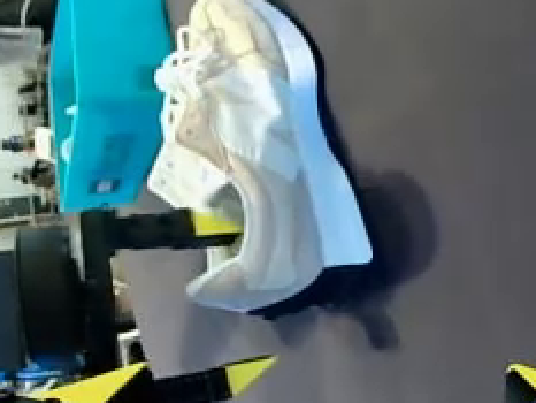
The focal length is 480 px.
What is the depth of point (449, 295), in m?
0.288
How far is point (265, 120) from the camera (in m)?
0.329
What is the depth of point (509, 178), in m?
0.246
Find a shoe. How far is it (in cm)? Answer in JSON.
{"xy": [254, 150], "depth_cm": 31.5}
